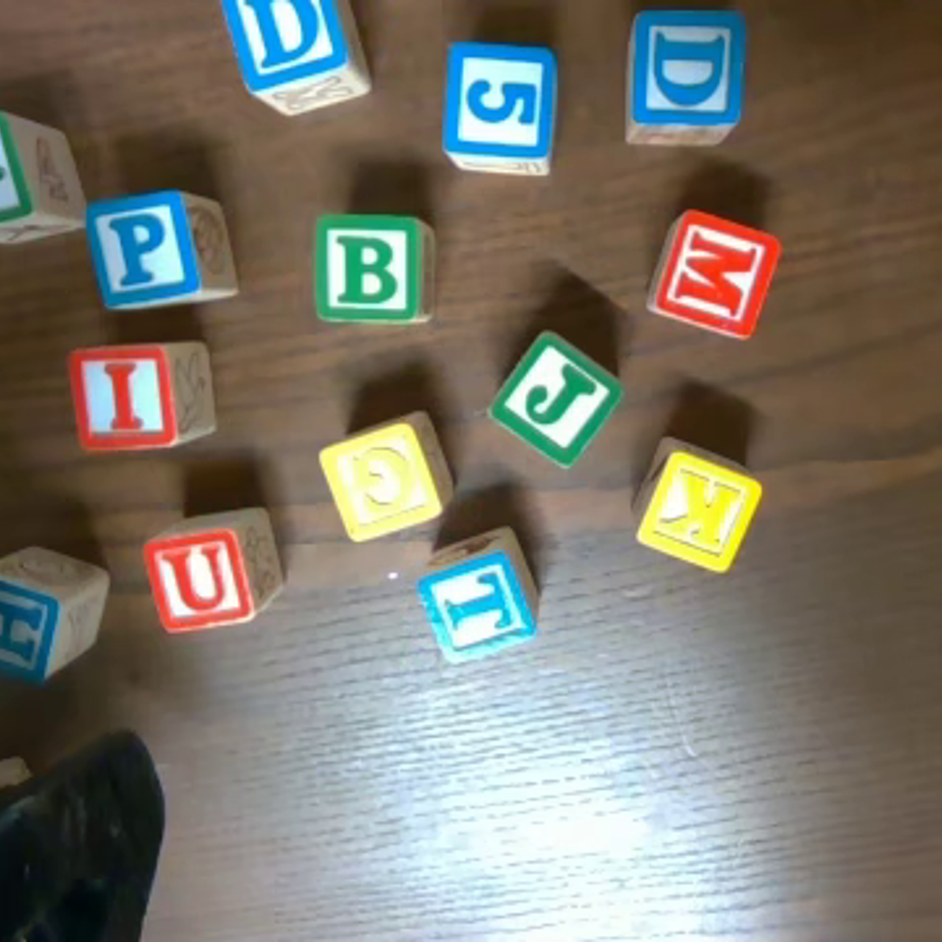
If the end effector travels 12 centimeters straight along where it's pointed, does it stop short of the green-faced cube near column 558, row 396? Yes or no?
Yes.
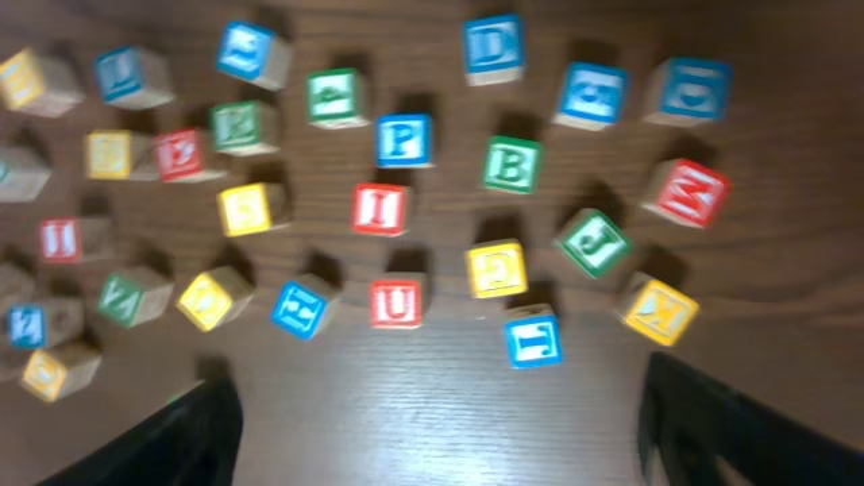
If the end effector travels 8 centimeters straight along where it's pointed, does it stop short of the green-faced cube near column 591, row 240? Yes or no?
Yes.
